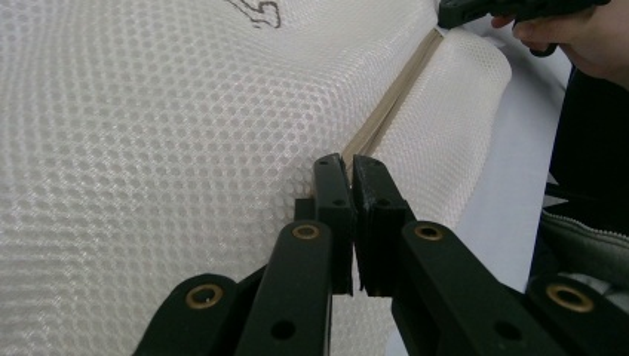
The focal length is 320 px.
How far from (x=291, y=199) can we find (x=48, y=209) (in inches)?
2.94

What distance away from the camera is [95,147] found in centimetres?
10.0

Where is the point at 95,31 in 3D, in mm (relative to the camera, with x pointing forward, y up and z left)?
(117, 54, 80)

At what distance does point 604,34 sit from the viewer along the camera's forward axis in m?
0.268

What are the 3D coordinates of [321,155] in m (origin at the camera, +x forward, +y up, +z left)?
(0.136, 0.009, -0.003)

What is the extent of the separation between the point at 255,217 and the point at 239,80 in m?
0.056

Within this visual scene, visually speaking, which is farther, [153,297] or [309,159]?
[309,159]

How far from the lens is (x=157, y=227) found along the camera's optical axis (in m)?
0.102

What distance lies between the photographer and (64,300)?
9.0cm

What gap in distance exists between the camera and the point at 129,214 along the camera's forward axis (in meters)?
0.100

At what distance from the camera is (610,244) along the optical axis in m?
0.310

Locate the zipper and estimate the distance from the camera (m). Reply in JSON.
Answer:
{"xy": [393, 104], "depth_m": 0.194}

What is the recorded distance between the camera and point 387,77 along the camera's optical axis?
198 mm

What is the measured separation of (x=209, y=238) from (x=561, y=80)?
0.450 m

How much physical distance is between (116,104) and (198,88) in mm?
28

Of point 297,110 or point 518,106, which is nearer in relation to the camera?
point 297,110

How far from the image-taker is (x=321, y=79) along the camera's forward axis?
0.154 m

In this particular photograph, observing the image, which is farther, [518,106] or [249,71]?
[518,106]
